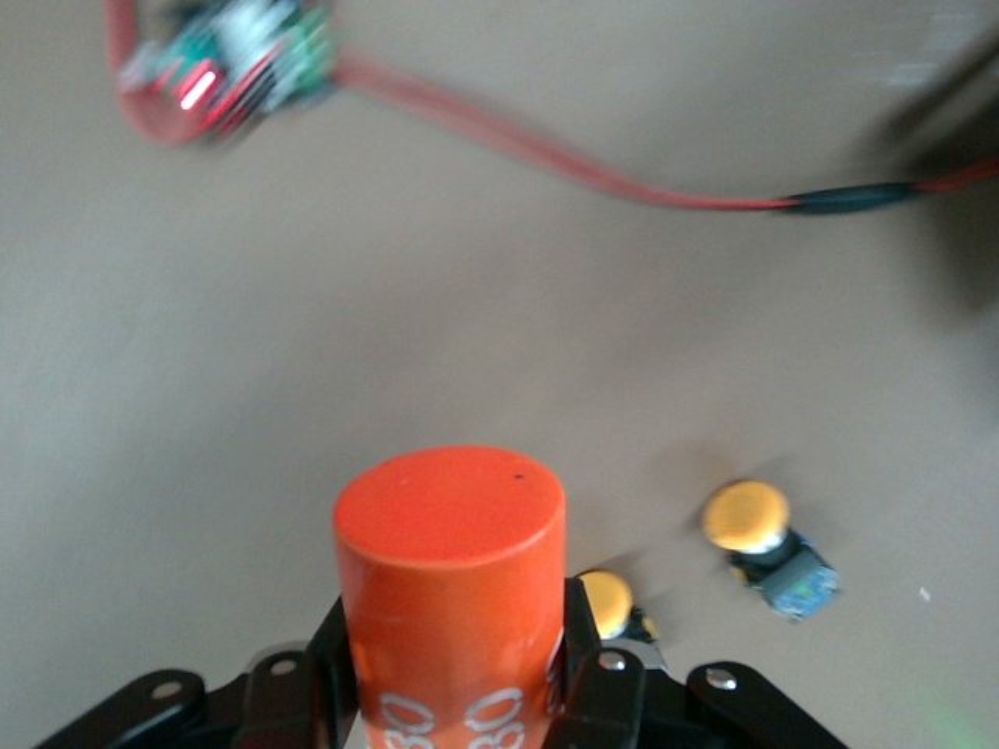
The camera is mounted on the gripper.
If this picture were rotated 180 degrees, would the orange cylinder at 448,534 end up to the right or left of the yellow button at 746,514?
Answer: Right
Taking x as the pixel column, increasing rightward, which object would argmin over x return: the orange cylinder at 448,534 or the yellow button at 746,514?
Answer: The orange cylinder
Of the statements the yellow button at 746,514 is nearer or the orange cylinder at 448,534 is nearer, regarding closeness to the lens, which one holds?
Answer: The orange cylinder is nearer
